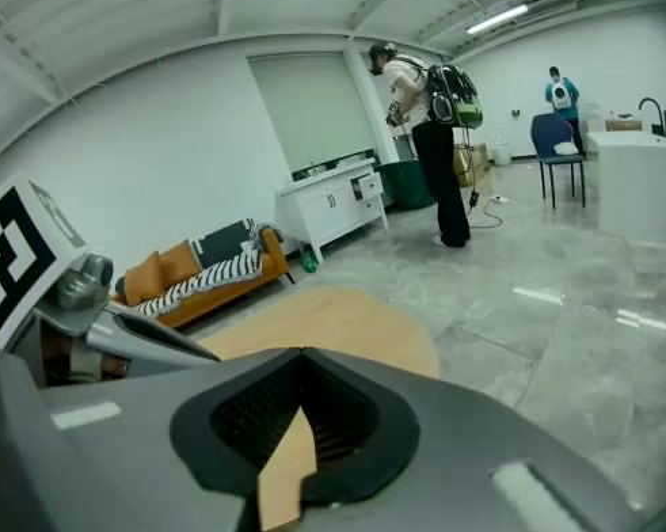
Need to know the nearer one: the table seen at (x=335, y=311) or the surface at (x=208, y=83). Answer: The table seen at (x=335, y=311)
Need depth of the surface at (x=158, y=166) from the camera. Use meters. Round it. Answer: Roughly 1.3 metres
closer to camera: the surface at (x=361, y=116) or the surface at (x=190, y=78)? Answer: The surface at (x=190, y=78)
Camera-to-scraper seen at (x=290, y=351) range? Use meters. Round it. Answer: The camera can't see the scraper from here.
